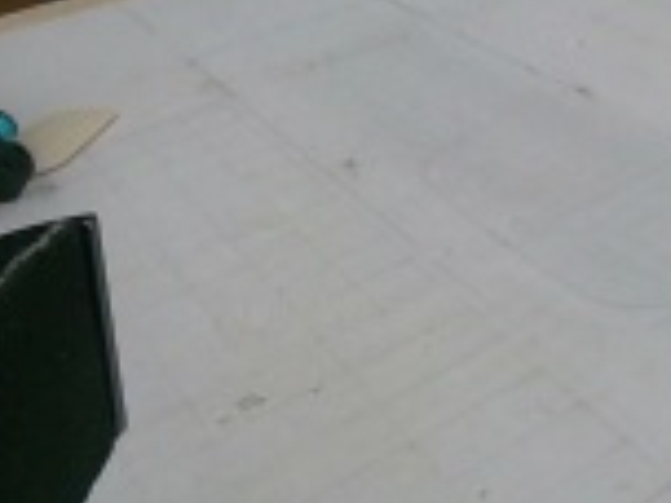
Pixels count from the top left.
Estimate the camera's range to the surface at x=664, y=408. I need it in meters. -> 0.271 meters
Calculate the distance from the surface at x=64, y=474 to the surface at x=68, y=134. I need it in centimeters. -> 43.3 centimeters
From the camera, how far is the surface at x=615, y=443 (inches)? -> 10.4 inches
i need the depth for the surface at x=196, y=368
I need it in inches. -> 12.8 inches
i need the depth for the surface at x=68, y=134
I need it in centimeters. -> 49.5 centimeters
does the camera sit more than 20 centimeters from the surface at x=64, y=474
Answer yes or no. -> no
